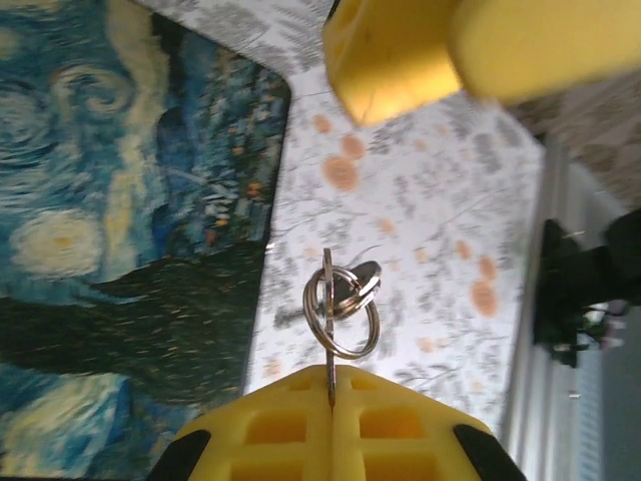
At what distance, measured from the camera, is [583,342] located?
0.466 meters

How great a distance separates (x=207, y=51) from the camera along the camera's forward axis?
0.238 m

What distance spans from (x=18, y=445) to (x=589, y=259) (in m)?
0.512

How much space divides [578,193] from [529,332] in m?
0.322

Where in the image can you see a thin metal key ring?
(342,319)

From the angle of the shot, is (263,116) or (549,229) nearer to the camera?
(263,116)

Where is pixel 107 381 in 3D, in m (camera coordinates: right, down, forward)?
(-0.084, 0.054, 0.150)

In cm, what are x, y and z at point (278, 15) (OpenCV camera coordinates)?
(-4.9, -24.6, 42.2)

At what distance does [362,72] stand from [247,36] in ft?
1.117

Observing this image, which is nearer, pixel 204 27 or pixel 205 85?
pixel 205 85

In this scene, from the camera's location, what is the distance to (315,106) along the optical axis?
396 millimetres

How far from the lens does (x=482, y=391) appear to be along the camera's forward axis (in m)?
0.363

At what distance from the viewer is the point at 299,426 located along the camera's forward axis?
0.069m

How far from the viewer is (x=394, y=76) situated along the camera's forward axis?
0.100 metres

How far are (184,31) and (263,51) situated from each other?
0.168 meters

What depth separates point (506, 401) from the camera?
373 millimetres

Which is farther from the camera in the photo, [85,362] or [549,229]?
[549,229]

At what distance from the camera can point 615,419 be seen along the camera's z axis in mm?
450
